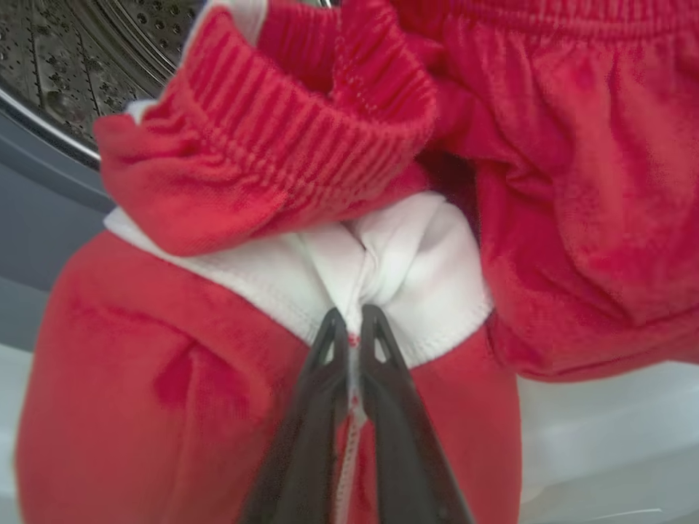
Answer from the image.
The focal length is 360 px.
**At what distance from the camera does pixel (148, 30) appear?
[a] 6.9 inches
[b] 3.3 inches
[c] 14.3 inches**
[c]

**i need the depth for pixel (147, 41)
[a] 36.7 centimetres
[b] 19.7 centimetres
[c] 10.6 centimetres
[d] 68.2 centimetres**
[a]

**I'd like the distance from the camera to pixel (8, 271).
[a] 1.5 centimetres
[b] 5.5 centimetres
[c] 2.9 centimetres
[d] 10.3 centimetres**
[d]

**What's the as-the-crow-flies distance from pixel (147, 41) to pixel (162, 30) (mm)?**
19 millimetres

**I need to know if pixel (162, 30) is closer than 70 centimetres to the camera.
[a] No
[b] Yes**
[b]

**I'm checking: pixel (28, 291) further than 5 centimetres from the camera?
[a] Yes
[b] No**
[a]

